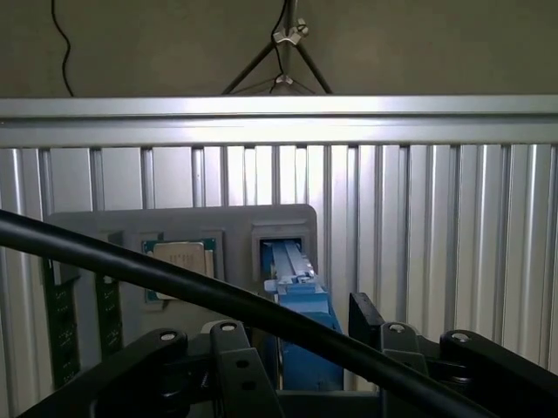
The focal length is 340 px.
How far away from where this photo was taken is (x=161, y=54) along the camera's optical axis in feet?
3.514

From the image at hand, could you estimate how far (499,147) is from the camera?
269 mm

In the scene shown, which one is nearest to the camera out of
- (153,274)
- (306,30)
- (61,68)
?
(153,274)

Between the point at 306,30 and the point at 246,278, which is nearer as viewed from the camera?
the point at 246,278

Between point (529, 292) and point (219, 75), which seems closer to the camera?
point (529, 292)

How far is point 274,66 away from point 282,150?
2.710 ft

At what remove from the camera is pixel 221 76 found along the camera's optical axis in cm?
107.7

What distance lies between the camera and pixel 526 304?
0.278 metres

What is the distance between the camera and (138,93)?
3.524 ft

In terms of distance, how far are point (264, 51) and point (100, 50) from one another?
620 mm

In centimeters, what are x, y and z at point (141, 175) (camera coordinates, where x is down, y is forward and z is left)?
(-2.9, 26.4, 10.6)

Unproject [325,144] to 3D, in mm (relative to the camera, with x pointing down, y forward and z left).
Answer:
(-53, 266, -36)

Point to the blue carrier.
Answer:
(305, 305)

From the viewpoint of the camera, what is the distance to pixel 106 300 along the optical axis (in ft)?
0.811

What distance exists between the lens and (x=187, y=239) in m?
0.253

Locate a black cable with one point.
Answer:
(175, 283)

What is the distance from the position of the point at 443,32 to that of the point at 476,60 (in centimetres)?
14.1

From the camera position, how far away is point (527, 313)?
0.278 meters

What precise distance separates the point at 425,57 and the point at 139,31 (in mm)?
912
